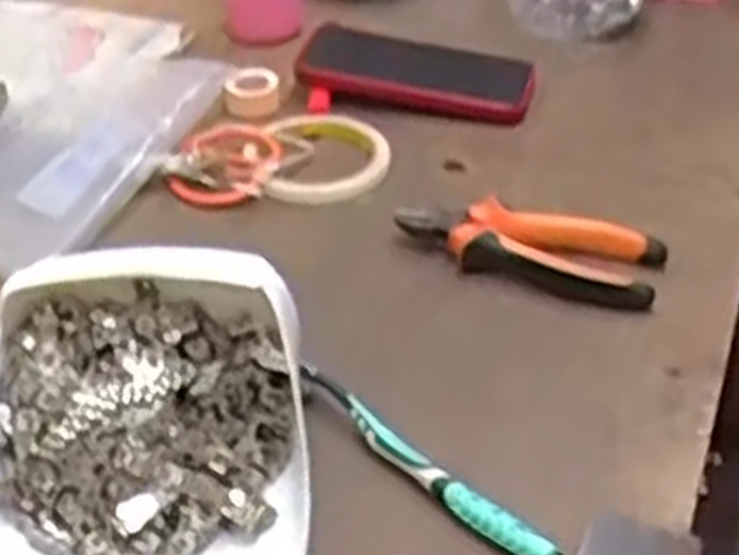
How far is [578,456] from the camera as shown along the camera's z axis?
2.019ft

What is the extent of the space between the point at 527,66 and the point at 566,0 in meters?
0.111

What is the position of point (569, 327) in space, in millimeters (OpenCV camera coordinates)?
(109, 27, 689)

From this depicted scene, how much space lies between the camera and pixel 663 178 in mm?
799

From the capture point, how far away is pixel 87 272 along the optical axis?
22.75 inches

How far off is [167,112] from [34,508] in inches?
13.57

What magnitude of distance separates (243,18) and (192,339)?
429 millimetres

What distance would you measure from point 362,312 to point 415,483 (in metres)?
0.128

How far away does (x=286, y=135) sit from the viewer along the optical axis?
0.841 meters

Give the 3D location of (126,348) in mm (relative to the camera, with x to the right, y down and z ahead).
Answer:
(-117, 34, 586)

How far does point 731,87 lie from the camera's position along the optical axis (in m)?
0.904

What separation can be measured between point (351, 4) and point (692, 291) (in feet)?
1.429

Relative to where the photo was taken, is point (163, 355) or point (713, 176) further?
point (713, 176)

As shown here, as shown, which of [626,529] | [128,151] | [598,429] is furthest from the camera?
[128,151]

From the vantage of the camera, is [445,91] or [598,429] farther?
[445,91]

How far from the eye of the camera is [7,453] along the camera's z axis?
0.562m

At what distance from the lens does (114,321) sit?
59.2cm

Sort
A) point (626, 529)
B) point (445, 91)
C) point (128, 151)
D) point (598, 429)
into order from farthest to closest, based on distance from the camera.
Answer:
point (445, 91) → point (128, 151) → point (598, 429) → point (626, 529)

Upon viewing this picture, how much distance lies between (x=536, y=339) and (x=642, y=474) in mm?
108

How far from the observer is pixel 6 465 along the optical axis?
0.558m

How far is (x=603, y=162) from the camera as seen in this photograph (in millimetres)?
812

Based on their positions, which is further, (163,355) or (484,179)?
(484,179)

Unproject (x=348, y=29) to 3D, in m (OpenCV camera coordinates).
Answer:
(-0.017, -0.198, 0.974)
